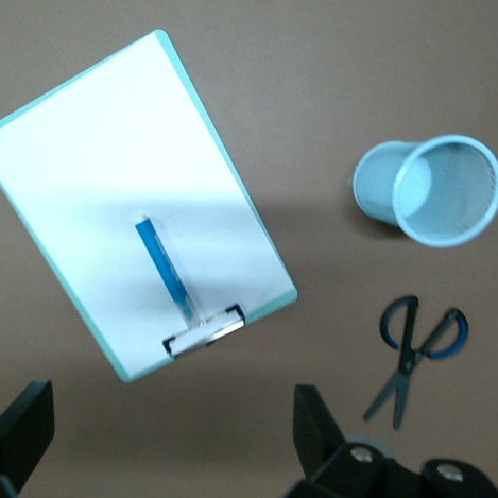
Is the scissors near x=413, y=355 left or right of the robot hand?
right
How far should the end effector advance along its axis to be level with the scissors near x=413, y=355, in mm? Digits only.
287
